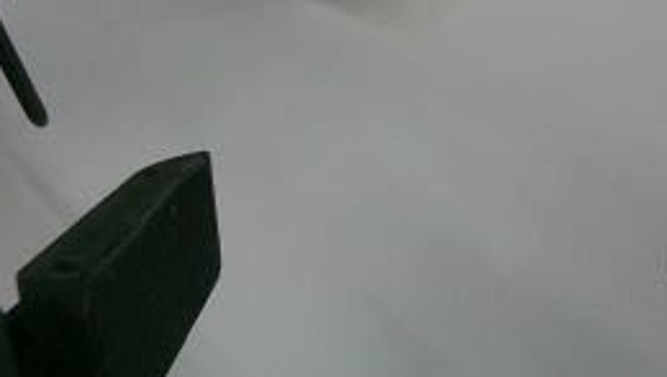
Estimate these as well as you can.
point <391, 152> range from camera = 23.9 cm.
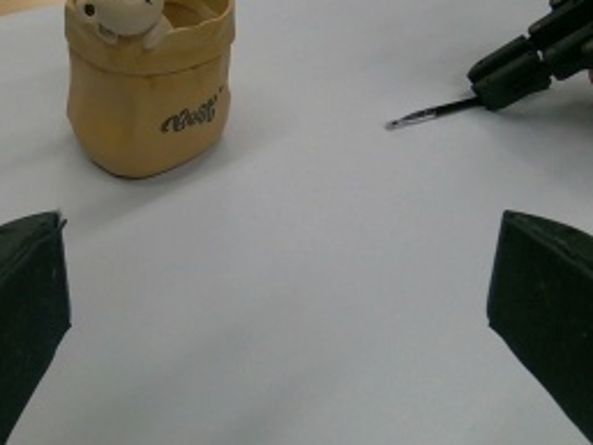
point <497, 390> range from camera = 20.5 cm.
